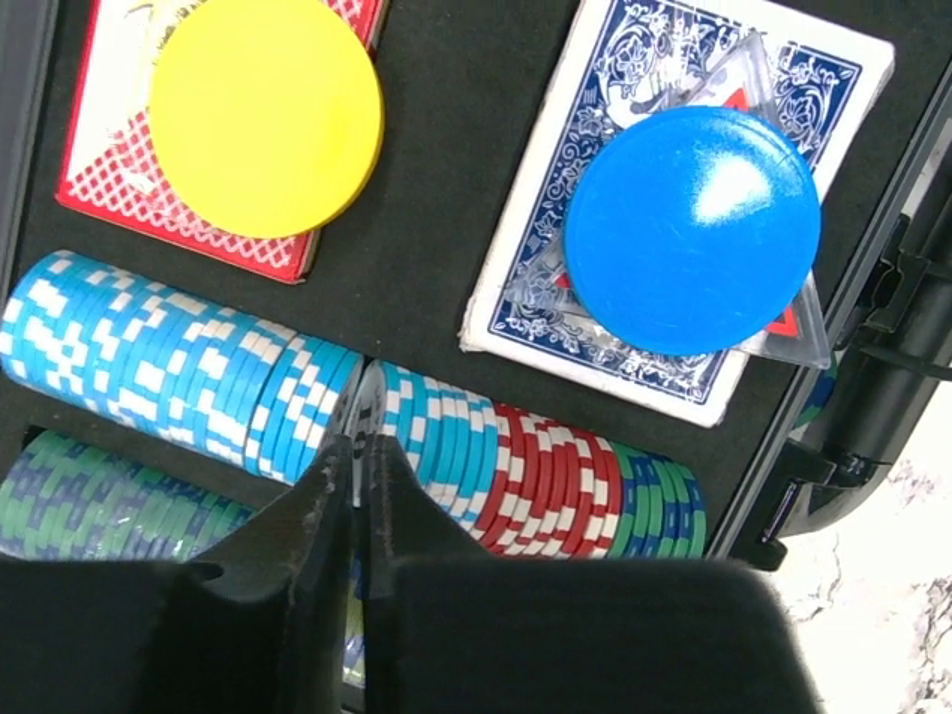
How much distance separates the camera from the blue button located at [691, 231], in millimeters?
Roughly 130 millimeters from the viewpoint.
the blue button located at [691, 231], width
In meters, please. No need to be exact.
Maybe 0.05 meters.
